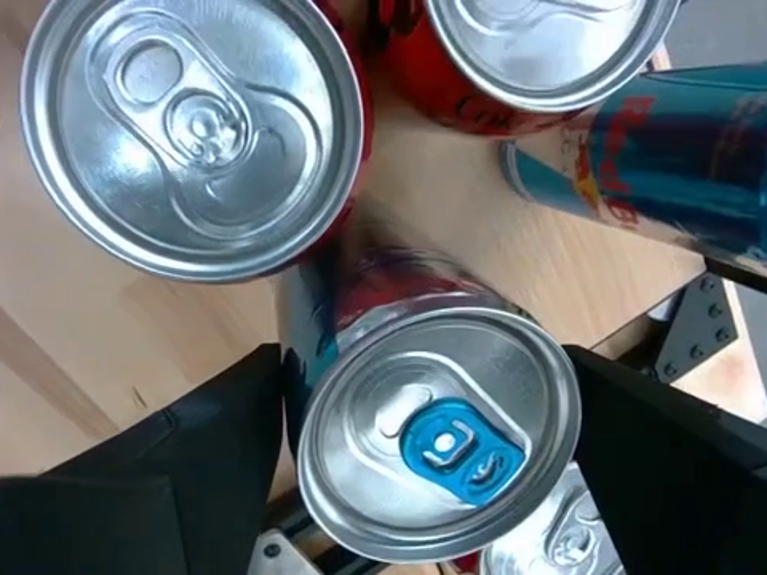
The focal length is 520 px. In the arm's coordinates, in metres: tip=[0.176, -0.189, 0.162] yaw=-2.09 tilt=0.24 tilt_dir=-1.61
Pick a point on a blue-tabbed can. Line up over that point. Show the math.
Blue-tabbed can: pixel (435, 432)
Spot straight below the gripper: (436, 371)
Error right in the picture ≈ -0.008 m
Error up in the picture ≈ 0.001 m
Picture right, in the arm's axes = (cos(yaw), sin(yaw)) = (cos(-2.09), sin(-2.09)) = (-0.496, -0.868)
Picture up, in the arm's axes = (-sin(yaw), cos(yaw)) = (0.868, -0.496)
Move = error right × picture right + error up × picture up = -0.008 × (-0.496, -0.868) + 0.001 × (0.868, -0.496) = (0.005, 0.006) m
Target = tip + move = (0.176, -0.189) + (0.005, 0.006) = (0.181, -0.183) m
Length of the move = √(0.005² + 0.006²) = 0.008 m
Already lined up (within 0.02 m)? 0.008 < 0.02, so yes
